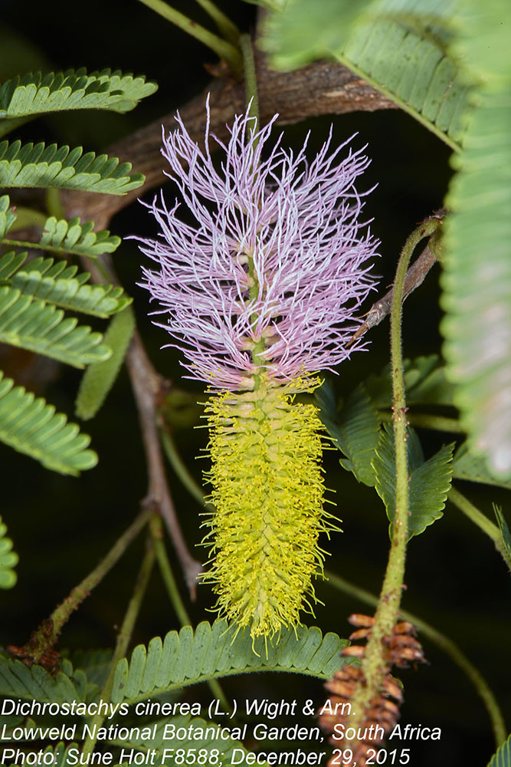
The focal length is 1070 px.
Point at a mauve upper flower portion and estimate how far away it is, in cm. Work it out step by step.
Location: (260, 253)
Opposite edges: (253, 120), (269, 377)
Apparent size = sqrt((269 - 253)^2 + (377 - 120)^2) = 257 px
True size ≈ 2.7 cm
Depth = focal length * true size / apparent size = 1070 * 2.7 / 257 = 11.2 cm
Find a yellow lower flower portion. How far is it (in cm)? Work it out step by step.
Location: (266, 505)
Opposite edges: (263, 634), (266, 383)
Apparent size = sqrt((266 - 263)^2 + (634 - 383)^2) = 251 px
True size ≈ 2.5 cm
Depth = focal length * true size / apparent size = 1070 * 2.5 / 251 = 10.7 cm
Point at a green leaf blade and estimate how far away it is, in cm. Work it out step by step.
Location: (222, 659)
Opposite edges: (116, 670), (346, 643)
Apparent size = sqrt((346 - 116)^2 + (670 - 643)^2) = 232 px
True size ≈ 2.5 cm
Depth = focal length * true size / apparent size = 1070 * 2.5 / 232 = 11.5 cm
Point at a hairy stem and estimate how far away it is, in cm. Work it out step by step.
Location: (400, 515)
Opposite edges: (358, 725), (423, 223)
Apparent size = sqrt((423 - 358)^2 + (725 - 223)^2) = 506 px
True size ≈ 4.4 cm
Depth = focal length * true size / apparent size = 1070 * 4.4 / 506 = 9.3 cm
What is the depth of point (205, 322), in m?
0.113
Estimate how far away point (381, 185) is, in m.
0.169
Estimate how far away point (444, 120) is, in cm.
10.2
